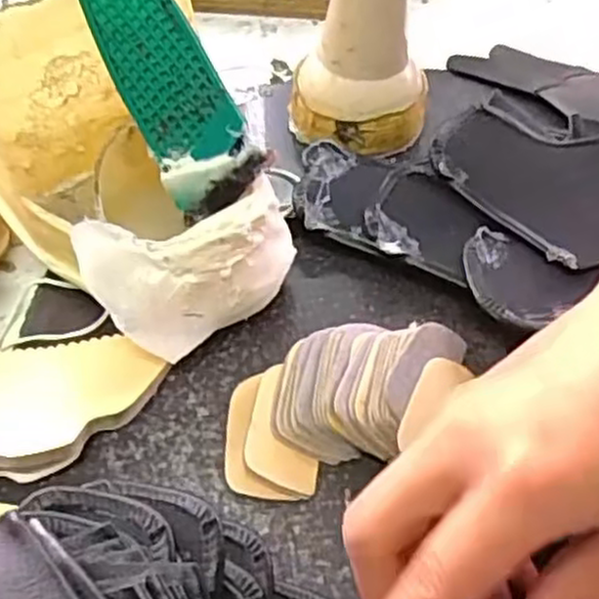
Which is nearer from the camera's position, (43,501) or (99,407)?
(43,501)

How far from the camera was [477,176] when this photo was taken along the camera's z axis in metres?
0.36

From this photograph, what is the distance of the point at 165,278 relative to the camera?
0.29m

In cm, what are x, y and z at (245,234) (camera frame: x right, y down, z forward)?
(-2.1, -2.5, 29.6)

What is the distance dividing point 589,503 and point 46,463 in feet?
0.60

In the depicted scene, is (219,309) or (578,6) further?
(578,6)

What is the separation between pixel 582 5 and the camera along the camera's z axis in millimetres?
553

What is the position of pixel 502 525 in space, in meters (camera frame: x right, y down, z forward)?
(0.053, 0.058, 0.208)

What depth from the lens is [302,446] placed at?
293 millimetres

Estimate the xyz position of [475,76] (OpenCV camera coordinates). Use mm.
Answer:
(104, -131, 455)

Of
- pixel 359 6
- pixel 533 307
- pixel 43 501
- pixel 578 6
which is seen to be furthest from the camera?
pixel 578 6

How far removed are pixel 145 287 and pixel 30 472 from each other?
0.259ft

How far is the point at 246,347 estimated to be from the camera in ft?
1.07

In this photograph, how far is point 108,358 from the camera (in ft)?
1.02

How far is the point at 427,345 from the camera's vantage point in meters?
0.31

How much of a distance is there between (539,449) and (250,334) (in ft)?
0.50

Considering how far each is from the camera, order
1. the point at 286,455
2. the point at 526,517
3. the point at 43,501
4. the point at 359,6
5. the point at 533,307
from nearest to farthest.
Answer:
1. the point at 526,517
2. the point at 43,501
3. the point at 286,455
4. the point at 533,307
5. the point at 359,6

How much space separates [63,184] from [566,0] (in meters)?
0.41

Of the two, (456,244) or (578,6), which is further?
(578,6)

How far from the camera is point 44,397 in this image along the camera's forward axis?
295mm

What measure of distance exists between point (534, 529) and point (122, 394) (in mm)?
158

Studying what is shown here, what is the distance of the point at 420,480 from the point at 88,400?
13.5 centimetres

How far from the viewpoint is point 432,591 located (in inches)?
8.47
